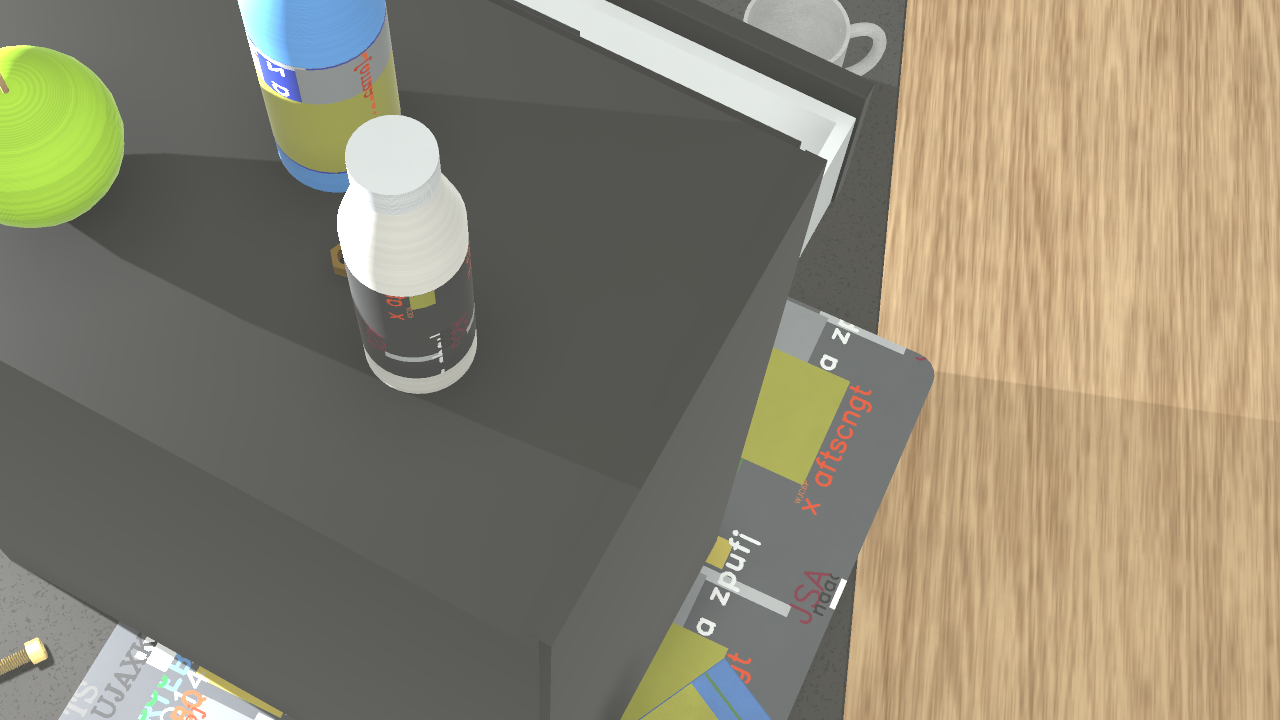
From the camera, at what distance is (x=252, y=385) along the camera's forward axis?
666mm

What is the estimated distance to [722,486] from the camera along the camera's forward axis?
1011 millimetres

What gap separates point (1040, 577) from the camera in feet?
6.097

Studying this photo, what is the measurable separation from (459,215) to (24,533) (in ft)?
1.820

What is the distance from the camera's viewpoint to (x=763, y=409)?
1.227 metres

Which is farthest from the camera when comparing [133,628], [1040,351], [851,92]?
[1040,351]

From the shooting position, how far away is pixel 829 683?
3.768 feet

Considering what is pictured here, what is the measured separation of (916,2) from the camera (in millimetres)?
2168

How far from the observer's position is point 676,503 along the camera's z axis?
31.78 inches

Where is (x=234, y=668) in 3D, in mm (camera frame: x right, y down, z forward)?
(-251, 191, 1059)

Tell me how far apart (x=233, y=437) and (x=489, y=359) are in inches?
4.06

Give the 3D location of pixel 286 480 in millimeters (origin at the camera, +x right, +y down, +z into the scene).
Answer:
(-135, 46, 651)

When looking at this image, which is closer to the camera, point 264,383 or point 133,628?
point 264,383

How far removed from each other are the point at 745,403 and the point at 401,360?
295 mm

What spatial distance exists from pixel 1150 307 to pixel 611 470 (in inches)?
58.26

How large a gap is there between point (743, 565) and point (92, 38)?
0.610 metres

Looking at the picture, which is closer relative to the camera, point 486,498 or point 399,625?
point 486,498

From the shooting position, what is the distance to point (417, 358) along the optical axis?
0.638 m

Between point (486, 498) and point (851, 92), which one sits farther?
point (851, 92)

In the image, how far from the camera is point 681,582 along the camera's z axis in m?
1.064

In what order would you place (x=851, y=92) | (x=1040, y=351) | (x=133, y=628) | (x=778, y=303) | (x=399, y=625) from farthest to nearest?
1. (x=1040, y=351)
2. (x=133, y=628)
3. (x=851, y=92)
4. (x=778, y=303)
5. (x=399, y=625)

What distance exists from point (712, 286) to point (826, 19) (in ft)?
2.096

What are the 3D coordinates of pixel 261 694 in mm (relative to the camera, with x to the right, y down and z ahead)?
(-243, 215, 1097)
